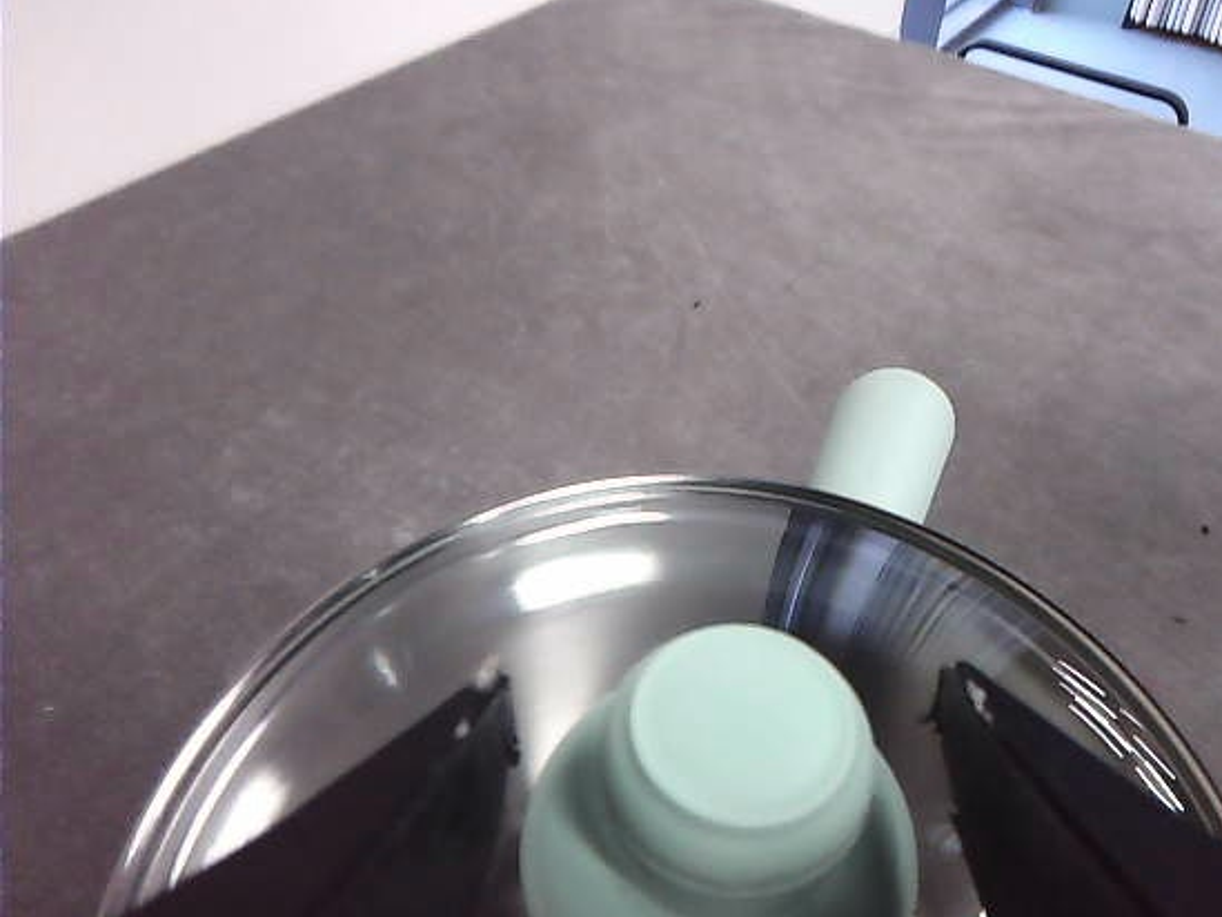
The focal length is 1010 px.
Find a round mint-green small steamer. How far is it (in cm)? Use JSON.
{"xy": [720, 840], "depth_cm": 10.4}
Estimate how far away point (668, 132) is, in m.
0.614
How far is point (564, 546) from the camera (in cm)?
18.5
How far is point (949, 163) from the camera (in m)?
0.615
